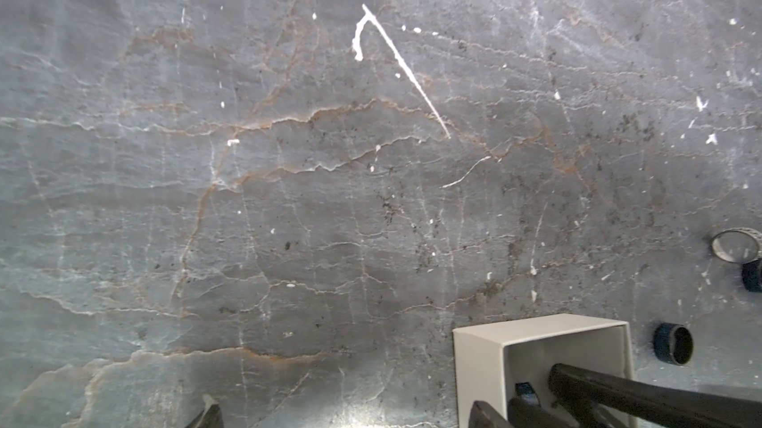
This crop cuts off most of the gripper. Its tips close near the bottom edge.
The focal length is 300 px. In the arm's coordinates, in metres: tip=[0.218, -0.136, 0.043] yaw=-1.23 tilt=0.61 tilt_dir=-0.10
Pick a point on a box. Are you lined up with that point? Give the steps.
Box: pixel (510, 342)
Spot straight below the gripper: (324, 388)
Gap right in the image ≈ 0.072 m
Gap up in the image ≈ 0.019 m
Image right, in the arm's axes = (cos(yaw), sin(yaw)) = (cos(-1.23), sin(-1.23)) = (0.334, -0.942)
Image up, in the arm's axes = (-sin(yaw), cos(yaw)) = (0.942, 0.334)
Move = gap right × image right + gap up × image up = 0.072 × (0.334, -0.942) + 0.019 × (0.942, 0.334) = (0.042, -0.061) m
New position = tip + move = (0.218, -0.136) + (0.042, -0.061) = (0.260, -0.197) m
Length of the move = √(0.042² + (-0.061)²) = 0.074 m
Lined up (within 0.02 m)? 0.074 ≥ 0.02, so no
